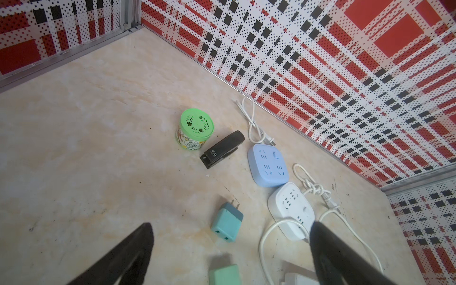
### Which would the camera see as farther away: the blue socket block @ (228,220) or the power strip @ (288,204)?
the power strip

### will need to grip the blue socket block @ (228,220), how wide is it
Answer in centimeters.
4.4 cm

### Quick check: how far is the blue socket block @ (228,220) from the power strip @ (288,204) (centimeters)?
15.6 cm

